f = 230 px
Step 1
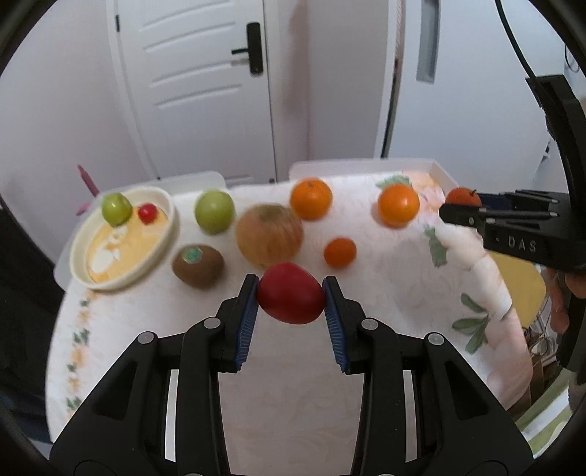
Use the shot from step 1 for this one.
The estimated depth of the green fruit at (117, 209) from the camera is 27 centimeters.
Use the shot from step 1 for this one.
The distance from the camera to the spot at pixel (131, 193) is 31 centimeters.
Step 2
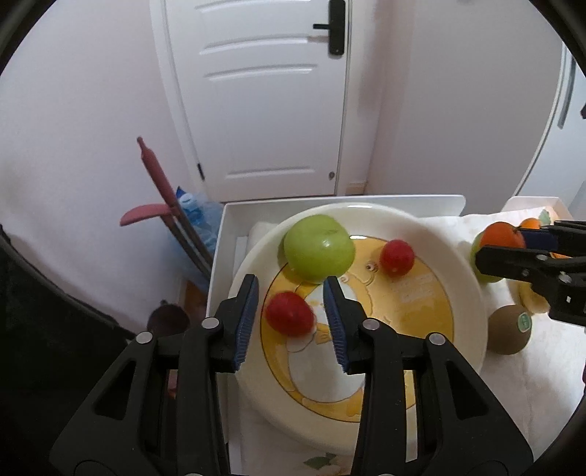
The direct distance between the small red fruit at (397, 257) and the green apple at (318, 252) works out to 7 centimeters.
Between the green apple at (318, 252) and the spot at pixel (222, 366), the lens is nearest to the spot at pixel (222, 366).
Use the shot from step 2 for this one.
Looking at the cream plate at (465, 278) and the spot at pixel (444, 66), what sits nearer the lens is the cream plate at (465, 278).
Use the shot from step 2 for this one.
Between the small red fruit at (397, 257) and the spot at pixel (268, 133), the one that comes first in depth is the small red fruit at (397, 257).
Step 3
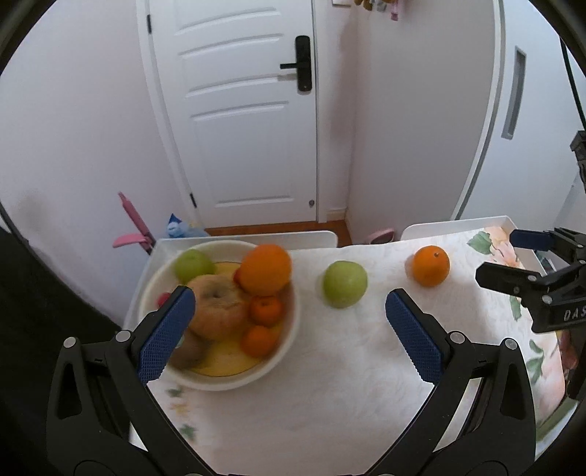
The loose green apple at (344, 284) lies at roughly 24 centimeters from the camera.
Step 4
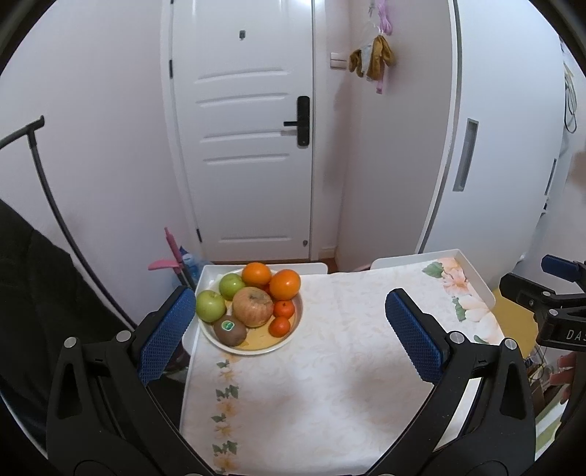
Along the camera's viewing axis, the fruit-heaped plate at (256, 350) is 31 centimeters out.
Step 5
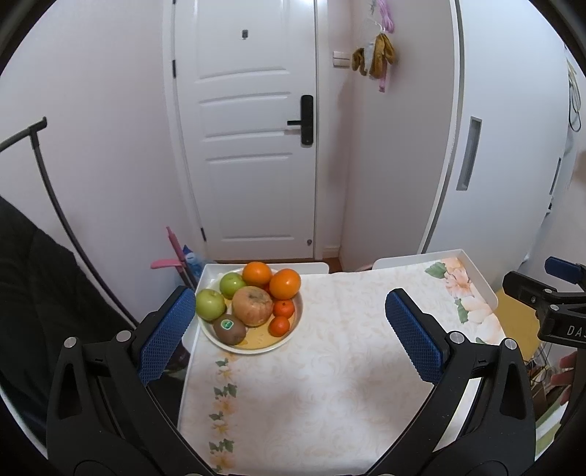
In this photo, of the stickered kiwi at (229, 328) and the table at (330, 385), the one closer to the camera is the table.
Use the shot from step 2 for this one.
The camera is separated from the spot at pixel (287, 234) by 16 centimeters.
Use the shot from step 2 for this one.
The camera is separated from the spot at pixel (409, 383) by 12 centimeters.
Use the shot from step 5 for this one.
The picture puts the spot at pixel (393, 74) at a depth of 57 centimeters.
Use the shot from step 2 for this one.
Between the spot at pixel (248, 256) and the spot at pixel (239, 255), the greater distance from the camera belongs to the spot at pixel (239, 255).
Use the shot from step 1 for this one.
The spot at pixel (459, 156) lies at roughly 42 centimeters from the camera.
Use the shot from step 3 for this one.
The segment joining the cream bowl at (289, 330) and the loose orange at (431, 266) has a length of 19 centimeters.
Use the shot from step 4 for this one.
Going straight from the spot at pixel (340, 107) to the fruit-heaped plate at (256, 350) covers 115 centimeters.
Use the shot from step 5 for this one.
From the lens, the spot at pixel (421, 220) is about 55 centimeters away.
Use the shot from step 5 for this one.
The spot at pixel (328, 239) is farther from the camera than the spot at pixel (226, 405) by 129 centimeters.
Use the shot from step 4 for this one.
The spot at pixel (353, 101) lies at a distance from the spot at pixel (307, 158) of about 41 centimeters.
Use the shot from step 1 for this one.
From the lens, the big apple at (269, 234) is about 21 centimeters away.
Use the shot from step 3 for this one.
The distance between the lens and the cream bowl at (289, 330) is 21 centimeters.
